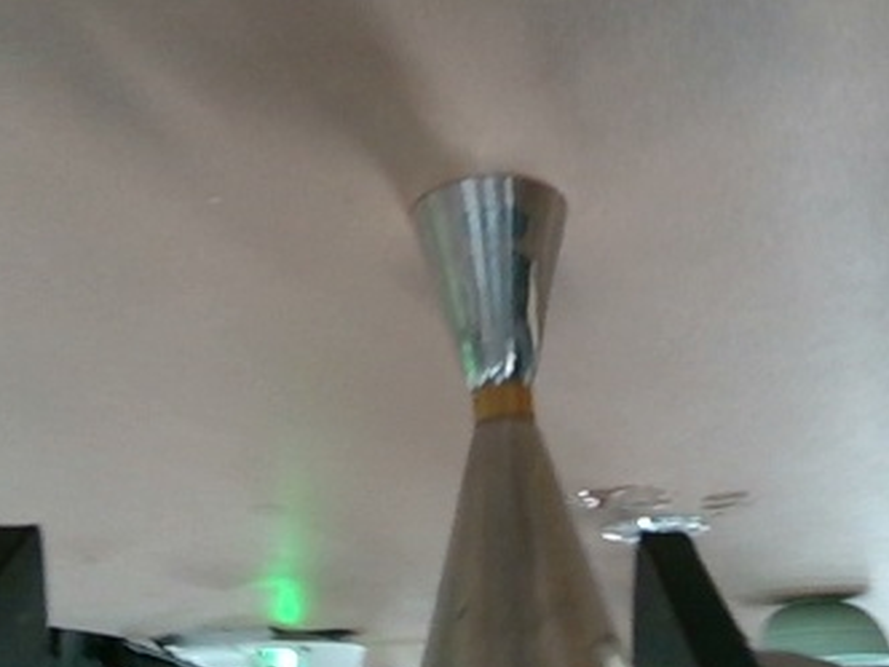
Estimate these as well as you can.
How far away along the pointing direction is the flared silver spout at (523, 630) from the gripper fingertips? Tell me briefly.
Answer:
The flared silver spout at (523, 630): 3.4 centimetres.
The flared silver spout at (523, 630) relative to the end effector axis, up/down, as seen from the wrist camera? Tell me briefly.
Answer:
Looks like 2.4 centimetres down.
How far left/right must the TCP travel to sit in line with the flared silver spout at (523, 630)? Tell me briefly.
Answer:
About 3.3 centimetres right.
